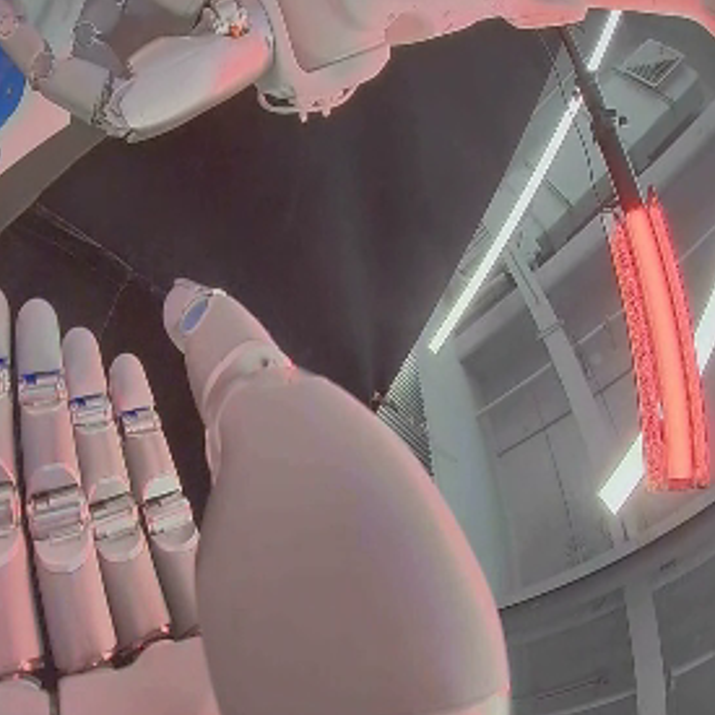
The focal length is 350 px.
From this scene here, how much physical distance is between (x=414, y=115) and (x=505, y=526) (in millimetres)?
2398

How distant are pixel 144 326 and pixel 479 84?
4.166ft

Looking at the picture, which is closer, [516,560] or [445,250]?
[445,250]

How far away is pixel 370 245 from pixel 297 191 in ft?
1.001

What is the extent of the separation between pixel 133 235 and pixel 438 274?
1083mm

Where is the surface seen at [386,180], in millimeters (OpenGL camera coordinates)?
(112, 460, -1135)

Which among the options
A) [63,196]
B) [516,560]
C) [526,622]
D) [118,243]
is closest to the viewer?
[63,196]

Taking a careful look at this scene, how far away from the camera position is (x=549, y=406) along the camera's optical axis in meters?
2.749

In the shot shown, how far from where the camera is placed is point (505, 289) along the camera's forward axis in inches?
115.16

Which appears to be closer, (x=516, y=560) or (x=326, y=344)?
(x=326, y=344)

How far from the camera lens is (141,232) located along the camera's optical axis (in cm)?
82.0

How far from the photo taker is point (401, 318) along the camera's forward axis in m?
1.416

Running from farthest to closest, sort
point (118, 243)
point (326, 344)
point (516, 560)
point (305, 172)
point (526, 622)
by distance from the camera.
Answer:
point (516, 560) → point (526, 622) → point (326, 344) → point (305, 172) → point (118, 243)

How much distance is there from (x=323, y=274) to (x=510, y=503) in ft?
7.403

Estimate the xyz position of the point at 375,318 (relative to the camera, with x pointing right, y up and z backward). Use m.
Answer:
(0.071, 0.118, -1.356)

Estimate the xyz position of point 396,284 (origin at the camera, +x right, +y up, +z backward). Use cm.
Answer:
(14.9, 21.6, -133.1)

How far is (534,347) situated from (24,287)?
3148mm

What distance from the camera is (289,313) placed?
117.7cm

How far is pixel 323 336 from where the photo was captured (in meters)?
1.282

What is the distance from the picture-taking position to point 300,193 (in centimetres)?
102.1

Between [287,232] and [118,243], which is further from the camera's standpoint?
[287,232]

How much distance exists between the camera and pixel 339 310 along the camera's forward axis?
49.96 inches

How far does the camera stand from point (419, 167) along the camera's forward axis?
1.167 m
